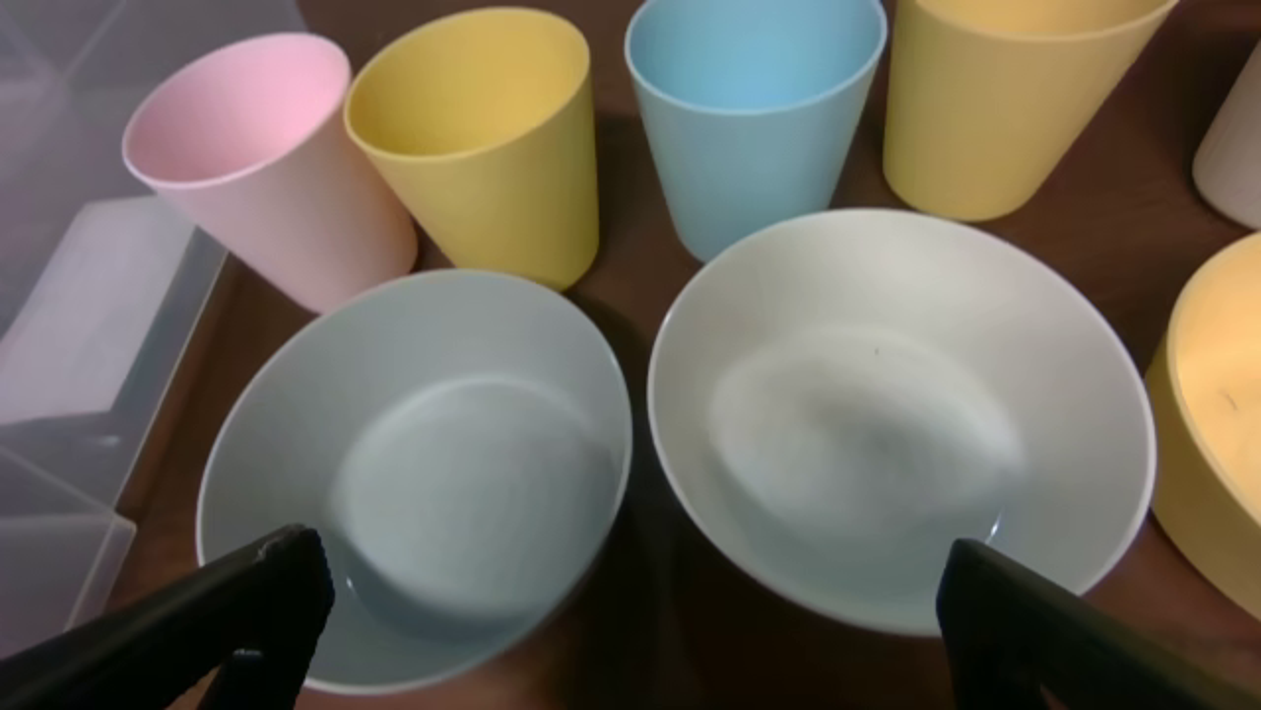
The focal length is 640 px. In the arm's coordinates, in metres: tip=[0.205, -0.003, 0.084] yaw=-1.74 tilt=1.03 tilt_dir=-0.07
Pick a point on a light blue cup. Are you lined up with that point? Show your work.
Light blue cup: at (751, 68)
Going straight down, the gripper lands at: (682, 676)
Gap right in the picture ≈ 0.038 m
Gap up in the picture ≈ 0.197 m
Picture right, in the arm's axes = (cos(yaw), sin(yaw)) = (cos(-1.74), sin(-1.74)) = (-0.168, -0.986)
Picture up, in the arm's axes = (-sin(yaw), cos(yaw)) = (0.986, -0.168)
Move = gap right × picture right + gap up × picture up = 0.038 × (-0.168, -0.986) + 0.197 × (0.986, -0.168) = (0.188, -0.071) m
Goal = tip + move = (0.205, -0.003) + (0.188, -0.071) = (0.393, -0.074) m
Length of the move = √(0.188² + (-0.071)²) = 0.201 m
Lined up (within 0.02 m)? 0.201 ≥ 0.02, so no
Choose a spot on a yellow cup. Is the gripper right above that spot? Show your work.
Yellow cup: at (469, 125)
Going straight down, the gripper lands at: (682, 676)
Gap right in the picture ≈ -0.069 m
Gap up in the picture ≈ 0.184 m
Picture right, in the arm's axes = (cos(yaw), sin(yaw)) = (cos(-1.74), sin(-1.74)) = (-0.168, -0.986)
Picture up, in the arm's axes = (-sin(yaw), cos(yaw)) = (0.986, -0.168)
Move = gap right × picture right + gap up × picture up = -0.069 × (-0.168, -0.986) + 0.184 × (0.986, -0.168) = (0.193, 0.037) m
Goal = tip + move = (0.205, -0.003) + (0.193, 0.037) = (0.398, 0.034) m
Length of the move = √(0.193² + 0.037²) = 0.197 m
Lined up (within 0.02 m)? 0.197 ≥ 0.02, so no
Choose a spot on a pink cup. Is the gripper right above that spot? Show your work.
Pink cup: at (239, 146)
Going straight down, the gripper lands at: (682, 676)
Gap right in the picture ≈ -0.157 m
Gap up in the picture ≈ 0.175 m
Picture right, in the arm's axes = (cos(yaw), sin(yaw)) = (cos(-1.74), sin(-1.74)) = (-0.168, -0.986)
Picture up, in the arm's axes = (-sin(yaw), cos(yaw)) = (0.986, -0.168)
Move = gap right × picture right + gap up × picture up = -0.157 × (-0.168, -0.986) + 0.175 × (0.986, -0.168) = (0.199, 0.125) m
Goal = tip + move = (0.205, -0.003) + (0.199, 0.125) = (0.404, 0.122) m
Length of the move = √(0.199² + 0.125²) = 0.235 m
Lined up (within 0.02 m)? 0.235 ≥ 0.02, so no
